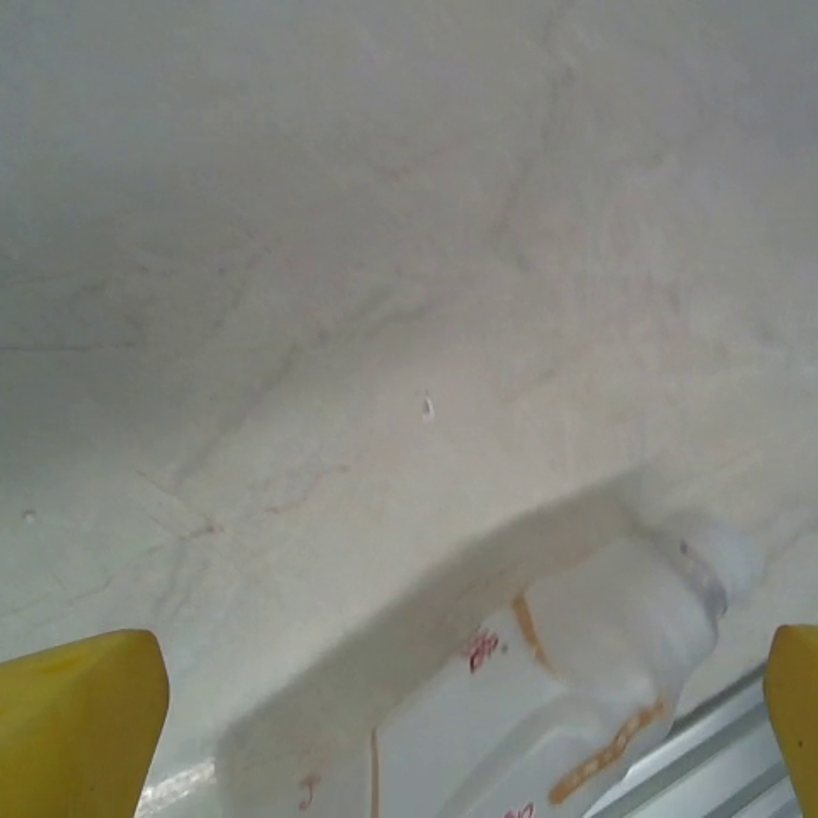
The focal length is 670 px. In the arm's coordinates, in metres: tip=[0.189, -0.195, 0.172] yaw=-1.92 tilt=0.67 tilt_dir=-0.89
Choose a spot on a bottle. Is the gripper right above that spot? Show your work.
Bottle: pixel (561, 691)
Going straight down, the gripper lands at: (297, 556)
Offset right in the image ≈ 0.069 m
Offset up in the image ≈ -0.037 m
Image right, in the arm's axes = (cos(yaw), sin(yaw)) = (cos(-1.92), sin(-1.92)) = (-0.342, -0.940)
Image up, in the arm's axes = (-sin(yaw), cos(yaw)) = (0.940, -0.342)
Move = offset right * image right + offset up * image up = 0.069 * (-0.342, -0.940) + (-0.037) * (0.940, -0.342) = (-0.058, -0.052) m
New position = tip + move = (0.189, -0.195) + (-0.058, -0.052) = (0.131, -0.247) m
Length of the move = sqrt((-0.058)^2 + (-0.052)^2) = 0.078 m
Lined up (within 0.02 m)? 0.078 >= 0.02, so no
